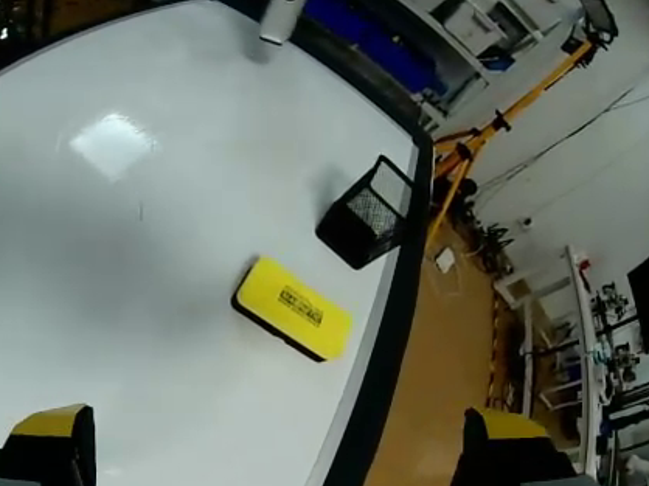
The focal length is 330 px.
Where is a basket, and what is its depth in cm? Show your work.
Position in the image: (365, 221)
Edges: (347, 191), (400, 244)
Size in pixels = sqrt((400 - 347)^2 + (244 - 191)^2) = 75 px
Actual size: about 7.7 cm
Depth = focal length * actual size / size in pixels = 330 * 7.7 / 75 = 33.9 cm
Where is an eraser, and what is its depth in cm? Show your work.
Position in the image: (291, 308)
Edges: (244, 277), (346, 343)
Size in pixels = sqrt((346 - 244)^2 + (343 - 277)^2) = 121 px
Actual size: about 11.2 cm
Depth = focal length * actual size / size in pixels = 330 * 11.2 / 121 = 30.5 cm
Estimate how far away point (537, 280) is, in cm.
251.1
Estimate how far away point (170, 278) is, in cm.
27.1
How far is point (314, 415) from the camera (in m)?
0.28
